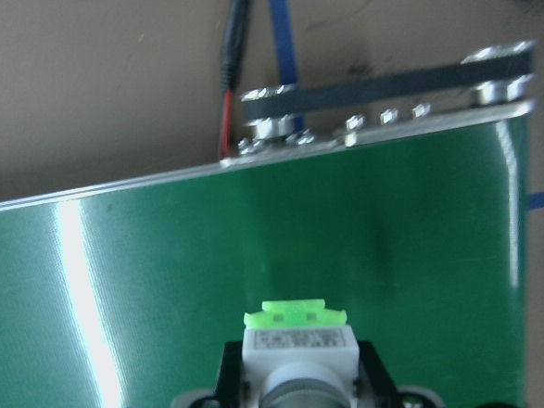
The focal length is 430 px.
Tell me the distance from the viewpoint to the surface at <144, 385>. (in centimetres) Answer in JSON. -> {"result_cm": 19.1}
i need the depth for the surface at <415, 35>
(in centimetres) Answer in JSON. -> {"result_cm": 23.0}
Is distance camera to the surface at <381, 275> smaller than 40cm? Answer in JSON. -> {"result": true}
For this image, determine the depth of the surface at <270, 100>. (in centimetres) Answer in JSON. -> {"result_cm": 18.8}
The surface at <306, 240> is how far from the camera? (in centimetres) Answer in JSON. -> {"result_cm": 17.9}
